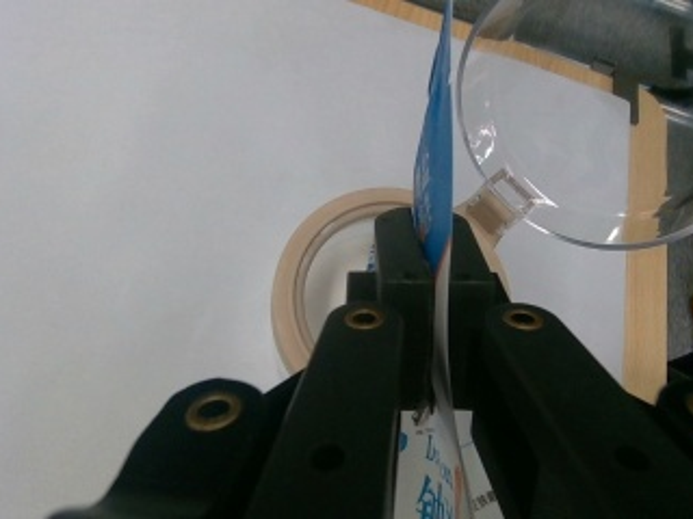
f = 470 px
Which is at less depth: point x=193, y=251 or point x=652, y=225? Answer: Point x=652, y=225 is closest.
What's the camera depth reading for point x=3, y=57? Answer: 263 mm from the camera.
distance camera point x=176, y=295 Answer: The camera is 235 mm from point x=176, y=295.
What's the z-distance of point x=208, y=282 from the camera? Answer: The depth is 240 mm.
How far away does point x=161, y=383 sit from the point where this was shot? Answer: Somewhere near 222 mm.
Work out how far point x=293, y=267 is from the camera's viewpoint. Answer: About 150 mm from the camera.
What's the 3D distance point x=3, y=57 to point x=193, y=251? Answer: approx 148 mm
